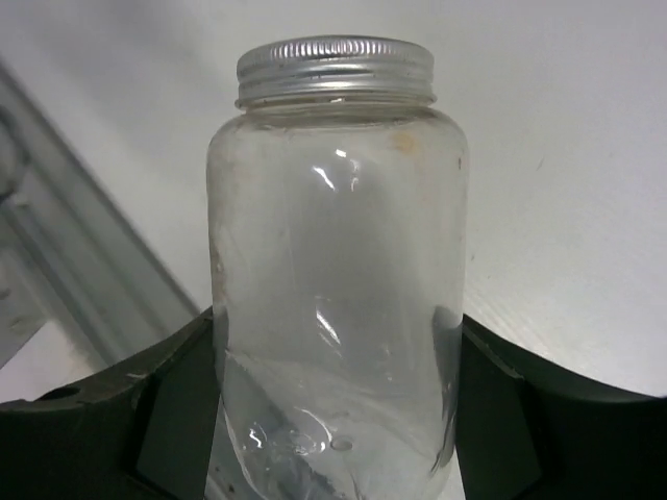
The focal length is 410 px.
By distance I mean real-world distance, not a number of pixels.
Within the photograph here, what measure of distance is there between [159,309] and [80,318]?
0.212 ft

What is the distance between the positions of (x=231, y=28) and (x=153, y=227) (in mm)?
164

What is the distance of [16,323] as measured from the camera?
0.292 meters

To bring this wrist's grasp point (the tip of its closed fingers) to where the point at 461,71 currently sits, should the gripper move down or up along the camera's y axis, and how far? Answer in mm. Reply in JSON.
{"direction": "up", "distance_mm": 142}

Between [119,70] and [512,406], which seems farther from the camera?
[119,70]

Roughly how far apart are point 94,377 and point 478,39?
0.940 feet

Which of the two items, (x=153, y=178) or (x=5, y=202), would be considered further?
(x=5, y=202)

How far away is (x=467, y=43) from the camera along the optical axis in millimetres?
269

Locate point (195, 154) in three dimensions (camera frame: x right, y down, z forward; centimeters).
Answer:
(-10.4, -7.1, 29.7)

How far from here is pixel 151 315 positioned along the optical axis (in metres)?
0.280

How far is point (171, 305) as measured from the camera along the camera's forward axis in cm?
27.8

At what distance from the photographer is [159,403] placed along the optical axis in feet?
0.288

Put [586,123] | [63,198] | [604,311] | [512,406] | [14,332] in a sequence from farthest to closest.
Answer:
1. [63,198]
2. [14,332]
3. [586,123]
4. [604,311]
5. [512,406]

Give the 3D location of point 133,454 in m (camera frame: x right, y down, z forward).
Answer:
(-0.039, 0.038, 0.077)

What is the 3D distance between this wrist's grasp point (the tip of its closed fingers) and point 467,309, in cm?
11.6

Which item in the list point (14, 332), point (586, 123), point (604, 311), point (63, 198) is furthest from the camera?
point (63, 198)

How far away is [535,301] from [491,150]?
0.095 metres

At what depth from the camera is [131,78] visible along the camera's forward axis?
32.6 centimetres

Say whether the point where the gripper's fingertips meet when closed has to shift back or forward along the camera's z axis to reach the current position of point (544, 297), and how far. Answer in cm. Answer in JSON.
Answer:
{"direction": "forward", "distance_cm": 8.0}

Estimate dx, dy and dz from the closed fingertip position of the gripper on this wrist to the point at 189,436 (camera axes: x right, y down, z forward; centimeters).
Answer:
(-3.6, 2.4, -4.5)

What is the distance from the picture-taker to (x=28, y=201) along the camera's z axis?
325 millimetres

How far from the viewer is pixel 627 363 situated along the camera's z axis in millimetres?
213

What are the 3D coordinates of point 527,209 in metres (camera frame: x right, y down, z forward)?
(0.111, -0.025, 0.240)

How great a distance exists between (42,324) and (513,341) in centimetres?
31.9

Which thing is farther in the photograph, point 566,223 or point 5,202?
point 5,202

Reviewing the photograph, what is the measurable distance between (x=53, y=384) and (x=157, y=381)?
257 millimetres

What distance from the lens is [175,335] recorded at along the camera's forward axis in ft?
0.377
